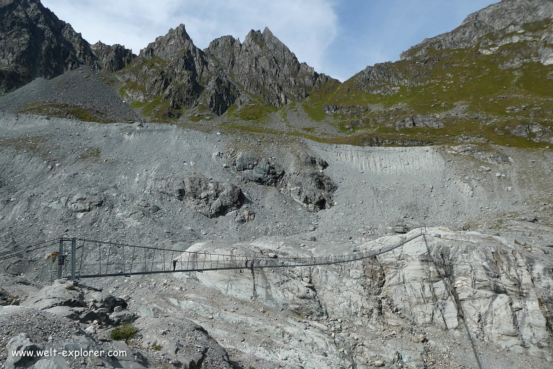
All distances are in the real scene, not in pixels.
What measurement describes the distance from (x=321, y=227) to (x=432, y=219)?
605 inches

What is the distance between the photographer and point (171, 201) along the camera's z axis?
132 feet

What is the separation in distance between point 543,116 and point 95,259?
98196 mm

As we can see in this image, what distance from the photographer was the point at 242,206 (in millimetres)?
41969

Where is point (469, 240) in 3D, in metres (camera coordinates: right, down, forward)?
(18.16, 5.26, 26.81)

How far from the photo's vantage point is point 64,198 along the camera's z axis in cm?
3575

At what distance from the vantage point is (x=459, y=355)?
74.6 feet

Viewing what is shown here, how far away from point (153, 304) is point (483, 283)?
93.2ft

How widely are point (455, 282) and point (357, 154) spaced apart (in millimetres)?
33046

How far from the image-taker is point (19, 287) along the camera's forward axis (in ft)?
74.6

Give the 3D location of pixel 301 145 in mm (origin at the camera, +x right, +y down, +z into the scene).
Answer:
(4800, -7492, 55562)

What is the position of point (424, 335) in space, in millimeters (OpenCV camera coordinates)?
(12583, 12858, 24312)

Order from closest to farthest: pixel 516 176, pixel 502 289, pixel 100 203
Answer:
pixel 502 289, pixel 100 203, pixel 516 176

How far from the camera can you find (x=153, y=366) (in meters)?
12.5

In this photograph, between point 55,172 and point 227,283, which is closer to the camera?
point 227,283

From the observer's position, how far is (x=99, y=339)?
1251 cm

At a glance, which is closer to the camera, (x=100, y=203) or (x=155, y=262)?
(x=155, y=262)

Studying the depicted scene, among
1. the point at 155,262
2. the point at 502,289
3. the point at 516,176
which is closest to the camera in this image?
the point at 502,289

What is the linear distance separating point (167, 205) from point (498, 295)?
124 ft

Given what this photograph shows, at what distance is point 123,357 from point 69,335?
7.17ft

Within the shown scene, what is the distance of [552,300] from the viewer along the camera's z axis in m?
22.3

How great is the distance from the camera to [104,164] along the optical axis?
144ft

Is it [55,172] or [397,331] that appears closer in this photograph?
[397,331]
